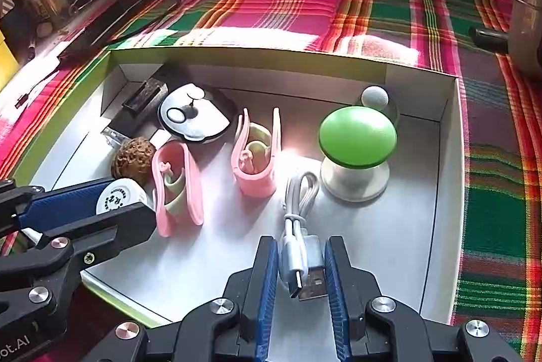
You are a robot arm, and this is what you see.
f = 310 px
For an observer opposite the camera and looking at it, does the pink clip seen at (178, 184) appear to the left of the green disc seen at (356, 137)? No
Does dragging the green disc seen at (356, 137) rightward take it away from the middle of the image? Yes
